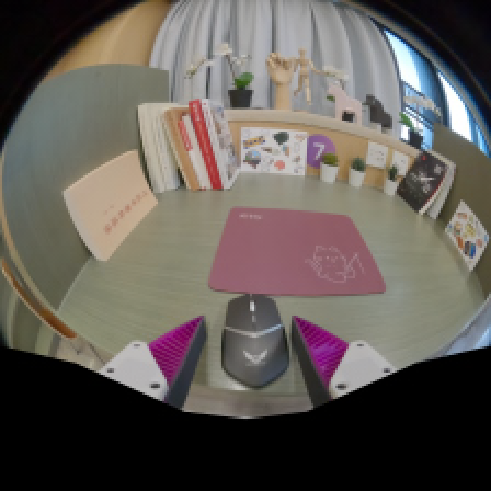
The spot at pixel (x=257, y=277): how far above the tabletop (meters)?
It's 0.000 m up.
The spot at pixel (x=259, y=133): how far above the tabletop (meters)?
Its height is 0.131 m.
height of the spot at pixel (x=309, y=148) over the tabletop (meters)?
Its height is 0.092 m.
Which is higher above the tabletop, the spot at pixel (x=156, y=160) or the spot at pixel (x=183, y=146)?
The spot at pixel (x=183, y=146) is higher.
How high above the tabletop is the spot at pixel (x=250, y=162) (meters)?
Its height is 0.034 m.
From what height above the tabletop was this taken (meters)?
It's 0.200 m up.
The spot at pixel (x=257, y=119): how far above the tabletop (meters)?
Its height is 0.177 m.
